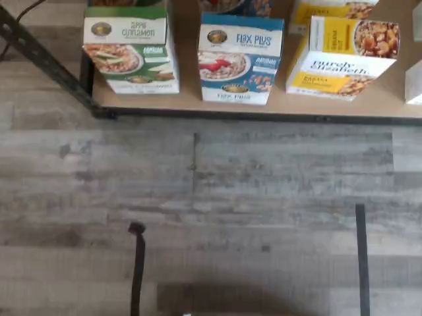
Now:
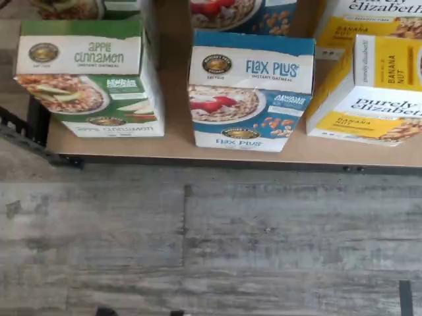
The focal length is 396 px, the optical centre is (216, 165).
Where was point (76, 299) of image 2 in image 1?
[114, 216]
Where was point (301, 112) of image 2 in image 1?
[275, 70]
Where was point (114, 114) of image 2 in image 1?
[145, 74]
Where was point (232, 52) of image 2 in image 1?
[227, 28]
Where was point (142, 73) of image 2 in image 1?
[166, 43]
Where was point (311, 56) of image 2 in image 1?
[280, 31]
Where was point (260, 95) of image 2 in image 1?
[246, 58]
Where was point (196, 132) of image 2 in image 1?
[203, 88]
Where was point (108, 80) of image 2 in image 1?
[144, 48]
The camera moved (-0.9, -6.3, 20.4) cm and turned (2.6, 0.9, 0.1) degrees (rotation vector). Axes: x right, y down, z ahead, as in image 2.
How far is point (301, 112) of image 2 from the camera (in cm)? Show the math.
Match in image 1: (275, 70)
Lens distortion: small
Without the rotation = (275, 70) rotated by (-2.6, -0.9, -0.1) degrees = (268, 89)
Shift in x = 268 - 301 = -33 px
Pixels from centre = 268 - 216 = 52 px
Depth = (focal length × move right - pixels from centre × move ahead) / shift = (396 × (-0.9) - 52 × 20.4) / (-33) = (-356.4 - 1060.8) / (-33) = -1417.2 / (-33) = 42.9 cm
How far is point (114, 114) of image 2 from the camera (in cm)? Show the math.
Match in image 1: (145, 74)
Lens distortion: small
Without the rotation = (145, 74) rotated by (-2.6, -0.9, -0.1) degrees = (139, 93)
Shift in x = 139 - 114 = 25 px
Pixels from centre = 139 - 216 = -77 px
Depth = (focal length × move right - pixels from centre × move ahead) / shift = (396 × (-0.9) - (-77) × 20.4) / 25 = (-356.4 - (-1570.8)) / 25 = 1214.4 / 25 = 48.6 cm
